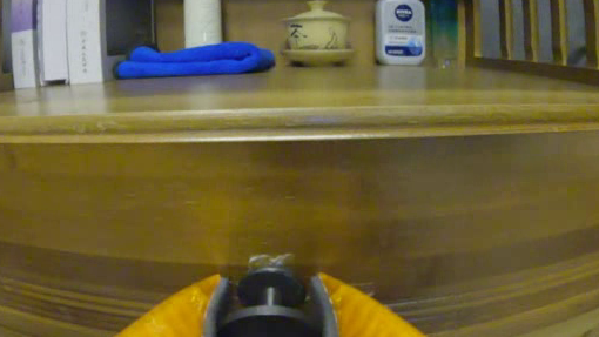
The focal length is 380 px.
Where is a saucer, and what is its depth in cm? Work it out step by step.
Pixel: (318, 59)
Opposite edges: (287, 57), (349, 56)
Size in the image = √((349 - 287)² + (57 - 56)²) = 62 px
Physical size ≈ 6.7 cm
Distance from the camera = focal length · physical size / size in the image = 380 · 6.7 / 62 = 41.1 cm
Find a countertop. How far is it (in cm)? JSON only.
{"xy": [280, 108], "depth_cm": 13.1}
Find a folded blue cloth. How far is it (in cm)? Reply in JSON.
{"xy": [194, 59], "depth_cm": 33.1}
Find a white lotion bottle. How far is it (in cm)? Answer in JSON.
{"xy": [399, 20], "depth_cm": 42.3}
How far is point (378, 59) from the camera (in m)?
0.448
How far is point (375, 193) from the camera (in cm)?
12.7
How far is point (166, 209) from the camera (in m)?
0.128
